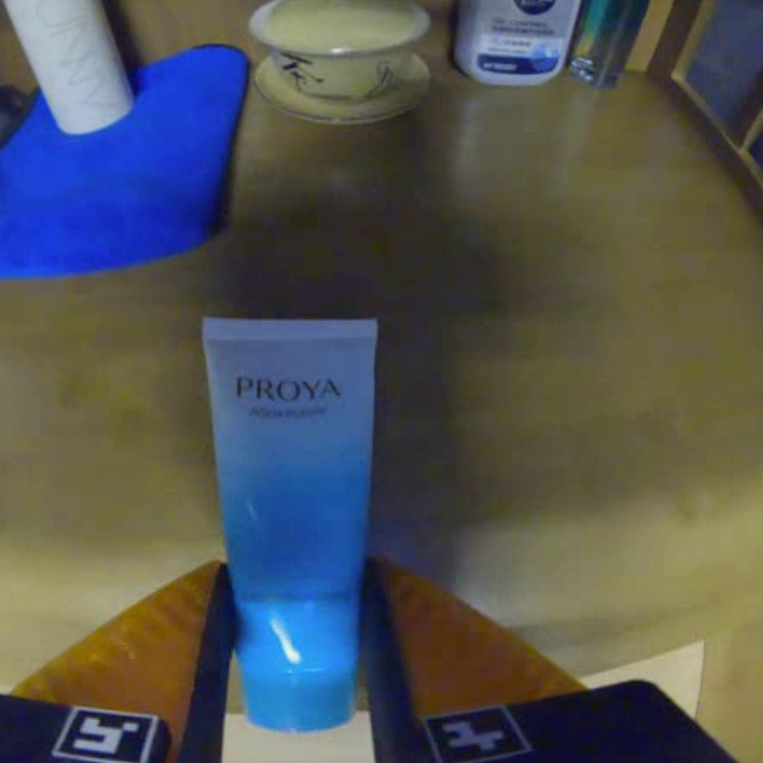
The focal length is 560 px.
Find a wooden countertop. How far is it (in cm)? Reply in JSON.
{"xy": [600, 323], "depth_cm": 19.4}
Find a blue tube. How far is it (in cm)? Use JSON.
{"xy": [290, 496], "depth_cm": 11.7}
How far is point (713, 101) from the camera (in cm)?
22.1
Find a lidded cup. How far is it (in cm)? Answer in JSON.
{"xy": [337, 45], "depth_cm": 19.8}
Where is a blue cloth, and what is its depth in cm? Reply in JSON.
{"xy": [106, 186], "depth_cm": 22.3}
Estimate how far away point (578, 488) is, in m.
0.166
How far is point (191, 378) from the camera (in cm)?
19.5
